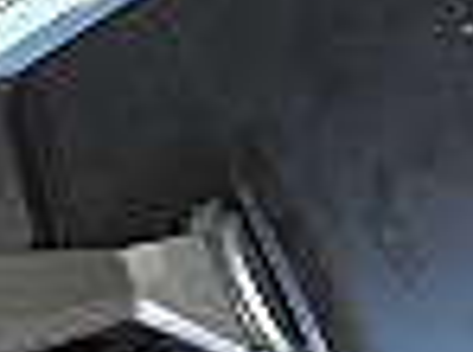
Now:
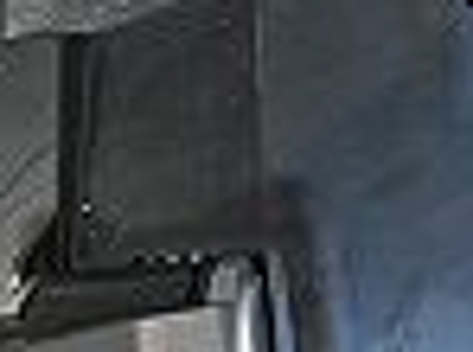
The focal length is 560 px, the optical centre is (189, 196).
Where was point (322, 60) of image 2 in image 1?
[232, 12]
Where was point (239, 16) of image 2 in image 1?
[149, 7]
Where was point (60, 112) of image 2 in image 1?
[13, 145]
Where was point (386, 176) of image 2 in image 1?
[322, 89]
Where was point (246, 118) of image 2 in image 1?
[184, 91]
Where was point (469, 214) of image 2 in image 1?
[407, 94]
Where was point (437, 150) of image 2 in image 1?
[359, 50]
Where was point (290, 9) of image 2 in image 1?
out of view
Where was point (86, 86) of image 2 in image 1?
[30, 118]
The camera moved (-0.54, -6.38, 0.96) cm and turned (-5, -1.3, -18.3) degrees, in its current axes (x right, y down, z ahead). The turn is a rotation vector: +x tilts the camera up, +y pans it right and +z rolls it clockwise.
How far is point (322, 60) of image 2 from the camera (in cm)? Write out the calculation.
In image 1: (232, 12)
Lens distortion: small
Without the rotation = (232, 12) rotated by (5, 1.3, 18.3) degrees = (312, -18)
Parallax in y = -18 − 60 = -78 px
Pixels from centre = -18 − 196 = -214 px
Depth = (focal length × move down − pixels from centre × move ahead) / parallax = (560 × (-6.38) − (-214) × 0.96) / (-78) = (-3572.8 − (-205.44)) / (-78) = -3367.36 / (-78) = 43.2 cm
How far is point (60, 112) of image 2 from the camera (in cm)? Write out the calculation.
In image 1: (13, 145)
Lens distortion: small
Without the rotation = (13, 145) rotated by (5, 1.3, 18.3) degrees = (57, 45)
Parallax in y = 45 − 112 = -67 px
Pixels from centre = 45 − 196 = -151 px
Depth = (focal length × move down − pixels from centre × move ahead) / parallax = (560 × (-6.38) − (-151) × 0.96) / (-67) = (-3572.8 − (-144.96)) / (-67) = -3427.84 / (-67) = 51.2 cm
